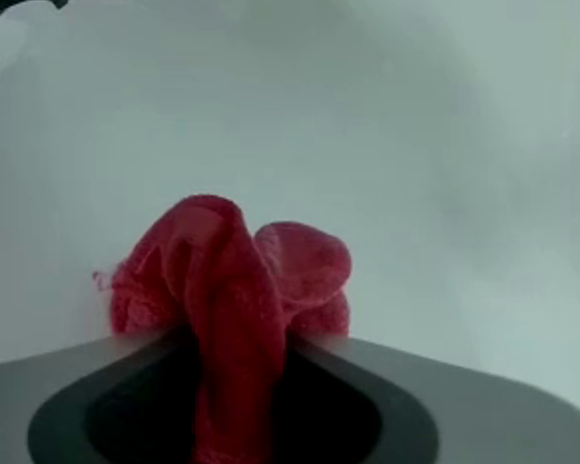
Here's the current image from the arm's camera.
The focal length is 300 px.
Prompt: Camera-to-point 505,307 range? I need it in meters. Answer in a sentence.
Response: It's 0.28 m away.

Prompt: Give the depth of point 359,162 relative to the camera. I need it in meters. Answer in a sentence.
Response: The camera is 0.24 m from point 359,162.

Prompt: Can you tell how far point 363,192 is from the camera? I need it in meters. Tell me briefly.
Response: Somewhere near 0.24 m.

Prompt: Point 196,162 is how far from the camera? I need it in meters. Tell me briefly.
Response: Around 0.20 m.

Prompt: What's the depth to point 80,172? I need it in meters. Tell me briefly.
Response: Looks like 0.17 m.

Prompt: Estimate depth: point 301,192. I need it in meters. Tell me briefly.
Response: Somewhere near 0.23 m.

